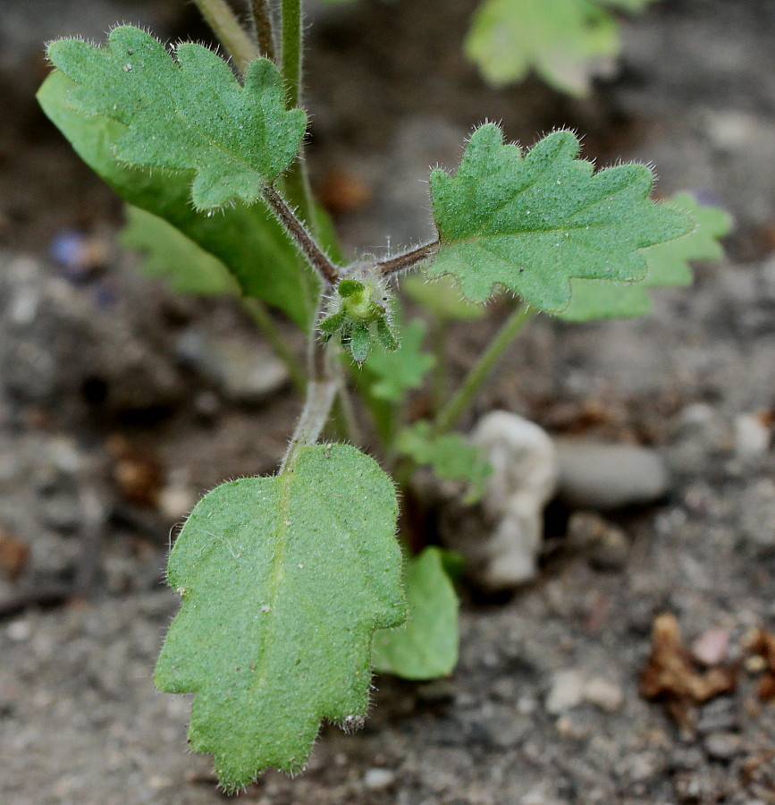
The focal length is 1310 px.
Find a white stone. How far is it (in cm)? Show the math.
Location: (510, 500)
Edges: (500, 588), (519, 418)
Apparent span = √((519 − 500)² + (588 − 418)²) = 171 px
True span ≈ 1.9 cm
Depth = focal length × true span ÷ apparent span = 1310 × 1.9 ÷ 171 = 14.6 cm
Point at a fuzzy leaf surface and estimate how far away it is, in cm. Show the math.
Location: (282, 608)
Edges: (223, 783), (341, 444)
Apparent span = √((341 − 223)² + (783 − 444)²) = 359 px
True span ≈ 3.0 cm
Depth = focal length × true span ÷ apparent span = 1310 × 3.0 ÷ 359 = 10.9 cm
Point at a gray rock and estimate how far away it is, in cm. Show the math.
Location: (232, 364)
Edges: (178, 340), (283, 385)
Apparent span = √((283 − 178)² + (385 − 340)²) = 114 px
True span ≈ 1.5 cm
Depth = focal length × true span ÷ apparent span = 1310 × 1.5 ÷ 114 = 17.2 cm
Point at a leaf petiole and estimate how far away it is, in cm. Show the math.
Location: (483, 368)
Edges: (435, 433), (527, 305)
Apparent span = √((527 − 435)² + (433 − 305)²) = 158 px
True span ≈ 1.8 cm
Depth = focal length × true span ÷ apparent span = 1310 × 1.8 ÷ 158 = 14.9 cm
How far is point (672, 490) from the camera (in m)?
0.15
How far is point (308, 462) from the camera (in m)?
0.12
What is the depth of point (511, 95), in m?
0.20
